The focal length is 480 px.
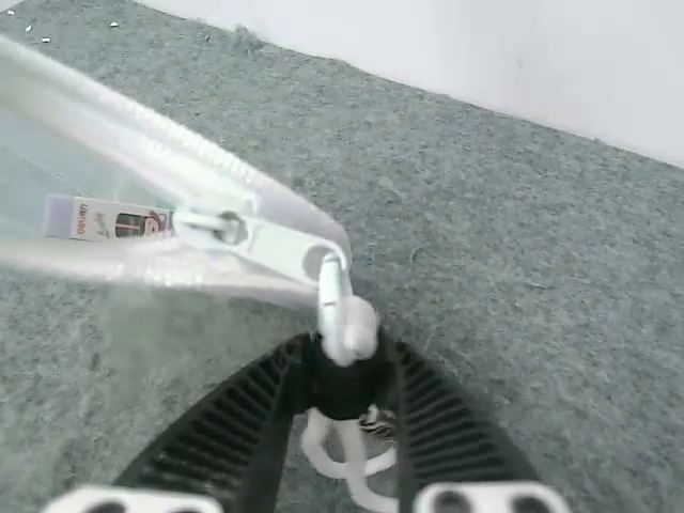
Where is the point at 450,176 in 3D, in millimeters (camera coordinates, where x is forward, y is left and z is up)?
(360, -73, 60)

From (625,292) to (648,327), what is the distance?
2.5 centimetres

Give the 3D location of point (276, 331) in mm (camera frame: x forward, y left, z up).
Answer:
(275, 44, -43)

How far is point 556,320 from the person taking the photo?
0.884 feet

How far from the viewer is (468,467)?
8.3cm

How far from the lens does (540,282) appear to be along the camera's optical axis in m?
0.289

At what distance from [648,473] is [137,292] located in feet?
0.935

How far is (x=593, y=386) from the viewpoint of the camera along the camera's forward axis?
9.57 inches

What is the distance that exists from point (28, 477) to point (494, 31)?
0.399 meters

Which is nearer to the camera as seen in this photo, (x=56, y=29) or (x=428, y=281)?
(x=428, y=281)

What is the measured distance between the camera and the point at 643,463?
219 millimetres

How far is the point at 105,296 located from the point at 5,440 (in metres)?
0.089

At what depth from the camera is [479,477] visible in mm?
81

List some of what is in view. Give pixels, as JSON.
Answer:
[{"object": "small printed label", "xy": [107, 220]}, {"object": "slider", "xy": [224, 224]}]

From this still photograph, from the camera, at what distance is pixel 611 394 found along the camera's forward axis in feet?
0.789

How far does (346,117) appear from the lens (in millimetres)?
405

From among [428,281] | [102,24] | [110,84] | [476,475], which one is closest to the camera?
[476,475]

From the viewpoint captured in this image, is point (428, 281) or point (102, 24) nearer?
point (428, 281)
